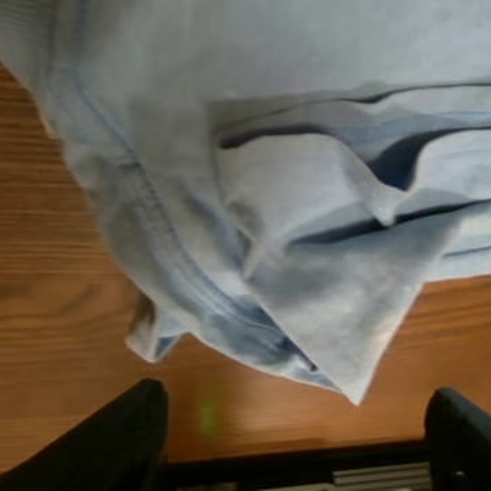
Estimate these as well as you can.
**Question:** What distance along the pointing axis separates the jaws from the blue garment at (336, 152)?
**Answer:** Roughly 0.068 metres.

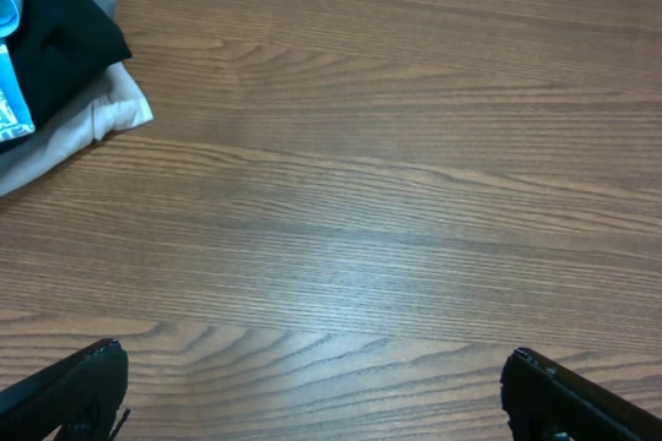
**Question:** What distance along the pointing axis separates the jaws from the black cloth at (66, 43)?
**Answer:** Roughly 0.221 metres.

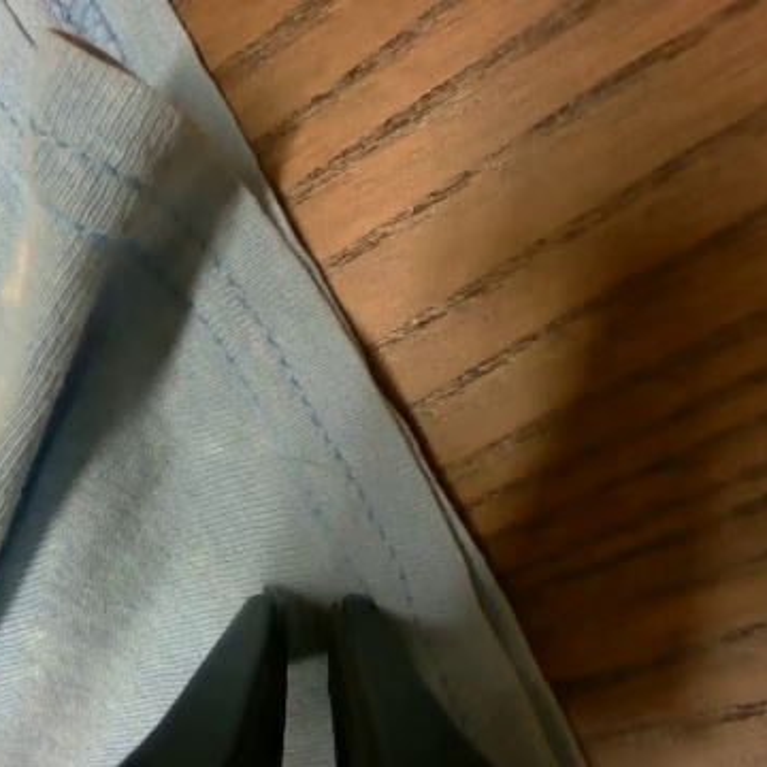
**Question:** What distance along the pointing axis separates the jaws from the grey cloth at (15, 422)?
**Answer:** Roughly 0.017 metres.

